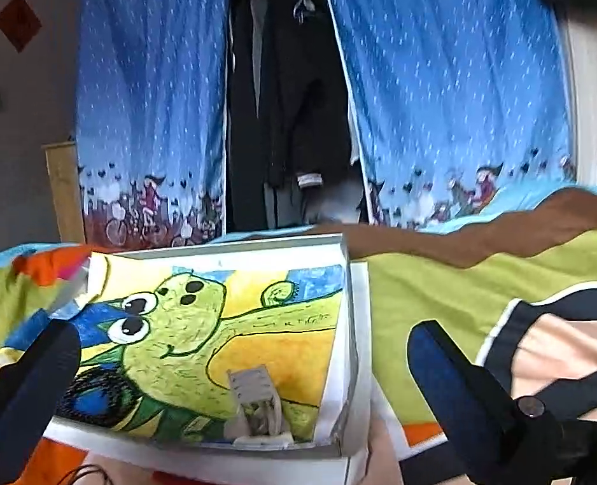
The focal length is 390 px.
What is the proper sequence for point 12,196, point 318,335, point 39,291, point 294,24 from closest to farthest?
point 318,335
point 39,291
point 294,24
point 12,196

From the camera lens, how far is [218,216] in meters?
1.197

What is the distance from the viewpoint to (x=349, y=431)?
28.6cm

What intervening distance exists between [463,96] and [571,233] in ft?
2.164

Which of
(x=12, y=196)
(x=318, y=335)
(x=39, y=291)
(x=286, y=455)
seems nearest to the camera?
(x=286, y=455)

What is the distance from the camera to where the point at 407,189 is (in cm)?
105.1

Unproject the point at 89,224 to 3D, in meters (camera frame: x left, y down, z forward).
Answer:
(0.750, -0.054, 1.270)

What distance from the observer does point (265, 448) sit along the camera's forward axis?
24.1cm

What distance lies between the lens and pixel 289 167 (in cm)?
118.3

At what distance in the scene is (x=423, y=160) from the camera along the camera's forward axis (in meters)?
1.033

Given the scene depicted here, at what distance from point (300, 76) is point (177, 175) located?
1.622ft

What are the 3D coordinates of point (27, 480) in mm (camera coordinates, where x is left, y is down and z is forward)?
(224, 218, 233)

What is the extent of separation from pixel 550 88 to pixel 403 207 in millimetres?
552

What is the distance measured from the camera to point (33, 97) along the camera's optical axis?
199.2 cm

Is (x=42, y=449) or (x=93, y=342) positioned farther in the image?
(x=93, y=342)

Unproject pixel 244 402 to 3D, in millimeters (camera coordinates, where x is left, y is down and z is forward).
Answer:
(35, 114, 261)

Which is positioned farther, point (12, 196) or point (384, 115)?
point (12, 196)

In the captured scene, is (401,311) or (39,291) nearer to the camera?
(401,311)

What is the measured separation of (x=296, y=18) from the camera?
1046mm

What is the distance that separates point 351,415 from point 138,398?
192mm

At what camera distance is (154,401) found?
32.0 cm

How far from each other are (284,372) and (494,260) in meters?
0.270

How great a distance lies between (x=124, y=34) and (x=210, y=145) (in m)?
0.529
